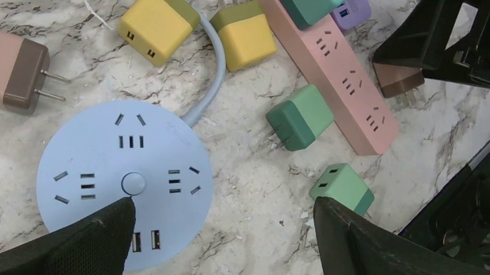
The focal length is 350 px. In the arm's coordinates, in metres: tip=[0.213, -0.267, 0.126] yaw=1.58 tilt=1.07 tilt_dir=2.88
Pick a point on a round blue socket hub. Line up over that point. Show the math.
Round blue socket hub: pixel (124, 151)
Where the gripper would land: (169, 205)
Offset right in the image ≈ -0.031 m
Offset up in the image ≈ 0.033 m
Image right, in the arm's axes = (cos(yaw), sin(yaw)) = (cos(1.58), sin(1.58)) = (-0.009, 1.000)
Image up, in the arm's axes = (-sin(yaw), cos(yaw)) = (-1.000, -0.009)
Move = offset right × image right + offset up × image up = -0.031 × (-0.009, 1.000) + 0.033 × (-1.000, -0.009) = (-0.033, -0.031) m
New position = tip + move = (0.213, -0.267) + (-0.033, -0.031) = (0.180, -0.298) m
Length of the move = √((-0.033)² + (-0.031)²) = 0.045 m
Lined up to begin with (within 0.02 m)? 0.045 ≥ 0.02, so no
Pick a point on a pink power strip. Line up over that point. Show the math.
Pink power strip: pixel (320, 52)
Where the gripper would land: (169, 205)
Offset right in the image ≈ 0.127 m
Offset up in the image ≈ 0.132 m
Image right, in the arm's axes = (cos(yaw), sin(yaw)) = (cos(1.58), sin(1.58)) = (-0.009, 1.000)
Image up, in the arm's axes = (-sin(yaw), cos(yaw)) = (-1.000, -0.009)
Move = offset right × image right + offset up × image up = 0.127 × (-0.009, 1.000) + 0.132 × (-1.000, -0.009) = (-0.133, 0.126) m
New position = tip + move = (0.213, -0.267) + (-0.133, 0.126) = (0.080, -0.141) m
Length of the move = √((-0.133)² + 0.126²) = 0.183 m
Lined up to begin with (within 0.02 m)? 0.183 ≥ 0.02, so no
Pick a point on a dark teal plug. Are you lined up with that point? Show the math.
Dark teal plug: pixel (300, 118)
Where the gripper would land: (169, 205)
Offset right in the image ≈ 0.106 m
Offset up in the image ≈ 0.071 m
Image right, in the arm's axes = (cos(yaw), sin(yaw)) = (cos(1.58), sin(1.58)) = (-0.009, 1.000)
Image up, in the arm's axes = (-sin(yaw), cos(yaw)) = (-1.000, -0.009)
Move = offset right × image right + offset up × image up = 0.106 × (-0.009, 1.000) + 0.071 × (-1.000, -0.009) = (-0.072, 0.105) m
New position = tip + move = (0.213, -0.267) + (-0.072, 0.105) = (0.141, -0.162) m
Length of the move = √((-0.072)² + 0.105²) = 0.127 m
Lined up (within 0.02 m)? 0.127 ≥ 0.02, so no
